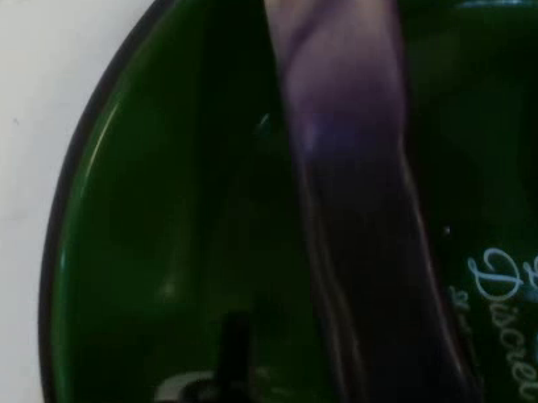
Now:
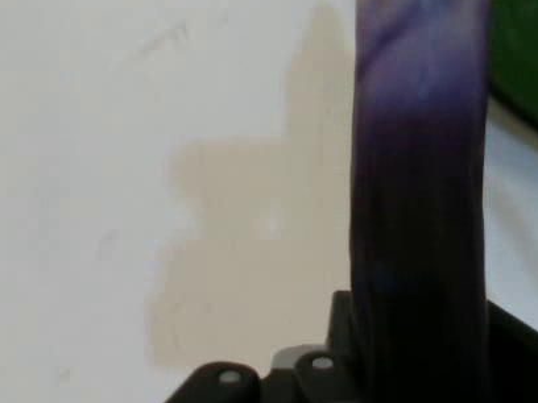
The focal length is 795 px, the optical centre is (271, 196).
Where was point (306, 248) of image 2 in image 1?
out of view
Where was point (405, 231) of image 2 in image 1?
moved
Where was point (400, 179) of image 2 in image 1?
moved
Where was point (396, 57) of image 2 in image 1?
moved
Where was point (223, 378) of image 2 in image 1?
on the gripper
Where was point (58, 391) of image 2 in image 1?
out of view
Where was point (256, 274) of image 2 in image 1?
out of view
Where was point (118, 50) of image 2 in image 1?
out of view
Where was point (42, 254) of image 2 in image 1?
out of view
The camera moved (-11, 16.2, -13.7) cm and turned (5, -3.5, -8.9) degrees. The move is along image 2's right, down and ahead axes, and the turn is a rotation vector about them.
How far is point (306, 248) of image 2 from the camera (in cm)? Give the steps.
Match in image 1: out of view, so can't triangulate
Depth ≈ 34.5 cm
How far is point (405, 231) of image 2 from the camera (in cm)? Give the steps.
Match in image 1: it moved, so can't triangulate
Depth ≈ 14.7 cm
